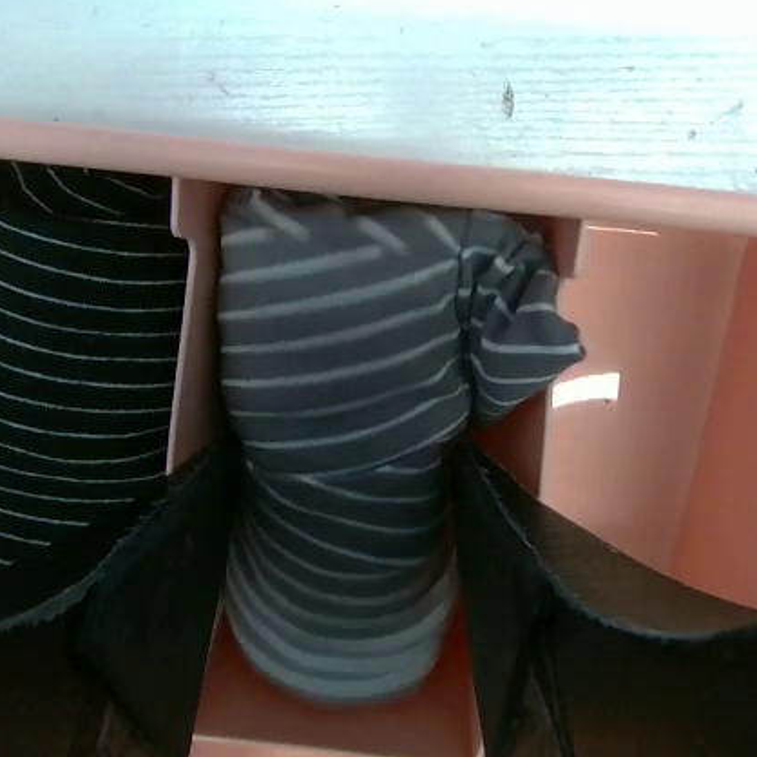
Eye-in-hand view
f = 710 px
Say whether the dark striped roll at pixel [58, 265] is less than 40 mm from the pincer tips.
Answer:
no
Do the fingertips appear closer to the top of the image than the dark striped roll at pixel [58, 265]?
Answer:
no
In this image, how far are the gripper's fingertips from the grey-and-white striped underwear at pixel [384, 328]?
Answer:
approx. 38 mm
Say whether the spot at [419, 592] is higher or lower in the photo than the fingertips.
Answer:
lower
